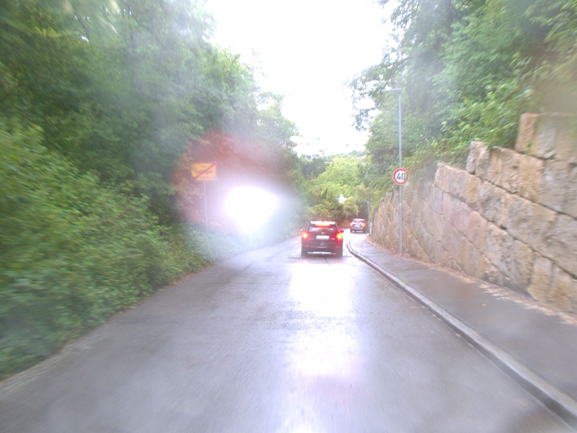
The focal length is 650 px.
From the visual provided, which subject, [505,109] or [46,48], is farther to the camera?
[46,48]

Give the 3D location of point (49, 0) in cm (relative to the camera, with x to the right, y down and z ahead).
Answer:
(-210, -181, 586)

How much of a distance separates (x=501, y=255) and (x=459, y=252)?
12.1 ft

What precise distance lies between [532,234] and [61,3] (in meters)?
7.98

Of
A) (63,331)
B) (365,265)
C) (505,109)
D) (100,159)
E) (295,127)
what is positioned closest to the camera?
(63,331)

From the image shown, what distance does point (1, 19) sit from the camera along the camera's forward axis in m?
5.43

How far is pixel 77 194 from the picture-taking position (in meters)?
12.5

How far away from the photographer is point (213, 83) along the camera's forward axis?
21.2 metres

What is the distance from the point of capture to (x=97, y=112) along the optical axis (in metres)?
16.7

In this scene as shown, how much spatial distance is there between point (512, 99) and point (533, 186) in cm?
219

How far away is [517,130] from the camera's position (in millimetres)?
12192

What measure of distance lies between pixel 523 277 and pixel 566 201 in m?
1.94

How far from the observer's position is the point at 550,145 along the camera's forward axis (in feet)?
33.1

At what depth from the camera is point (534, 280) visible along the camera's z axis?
34.6ft

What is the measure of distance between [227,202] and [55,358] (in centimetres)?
2080

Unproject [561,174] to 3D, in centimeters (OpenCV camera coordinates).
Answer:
(411, -60, 960)

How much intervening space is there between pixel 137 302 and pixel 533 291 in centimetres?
669

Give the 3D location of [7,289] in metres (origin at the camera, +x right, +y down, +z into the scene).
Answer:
(-2.94, 0.73, 7.04)

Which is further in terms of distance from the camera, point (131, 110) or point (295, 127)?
point (295, 127)

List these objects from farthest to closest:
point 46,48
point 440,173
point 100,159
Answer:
point 440,173 > point 46,48 > point 100,159

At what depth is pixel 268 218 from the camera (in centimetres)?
4427

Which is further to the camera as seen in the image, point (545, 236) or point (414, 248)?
point (414, 248)

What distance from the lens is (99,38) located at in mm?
5780
